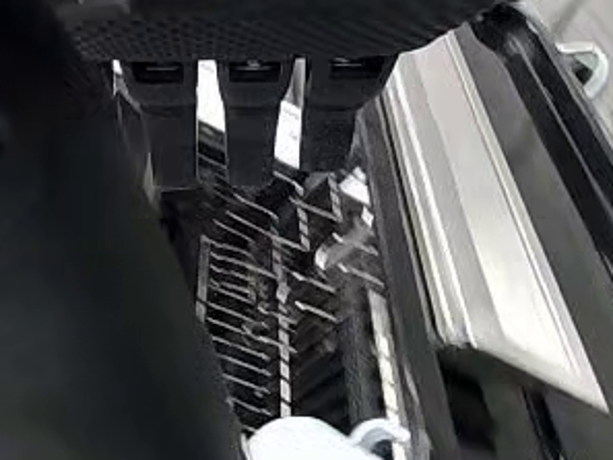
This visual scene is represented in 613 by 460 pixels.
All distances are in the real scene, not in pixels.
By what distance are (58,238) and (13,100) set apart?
13 millimetres

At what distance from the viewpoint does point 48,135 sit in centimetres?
5.1

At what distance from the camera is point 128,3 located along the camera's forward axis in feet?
0.200

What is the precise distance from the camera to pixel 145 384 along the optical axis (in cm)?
6.2

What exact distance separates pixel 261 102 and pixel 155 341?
9.1 centimetres

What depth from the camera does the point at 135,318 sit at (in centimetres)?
6.1

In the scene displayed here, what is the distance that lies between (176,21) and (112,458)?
0.048 m

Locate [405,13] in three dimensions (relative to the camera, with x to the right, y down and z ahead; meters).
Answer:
(0.011, -0.024, 0.073)

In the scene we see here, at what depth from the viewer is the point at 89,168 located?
5.6 cm

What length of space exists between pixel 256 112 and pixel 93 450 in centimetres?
10.4

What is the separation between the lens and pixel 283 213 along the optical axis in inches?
24.99

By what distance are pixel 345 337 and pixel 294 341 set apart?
46mm

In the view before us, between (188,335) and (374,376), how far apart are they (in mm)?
489

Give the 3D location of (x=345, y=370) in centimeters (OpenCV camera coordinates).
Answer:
(3.2, 12.2, 55.3)

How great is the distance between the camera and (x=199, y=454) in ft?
0.228

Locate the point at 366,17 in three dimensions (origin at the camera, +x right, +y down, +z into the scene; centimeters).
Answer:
(0.7, -2.5, 7.4)

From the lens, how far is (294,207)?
639mm

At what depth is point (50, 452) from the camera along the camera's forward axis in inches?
2.26
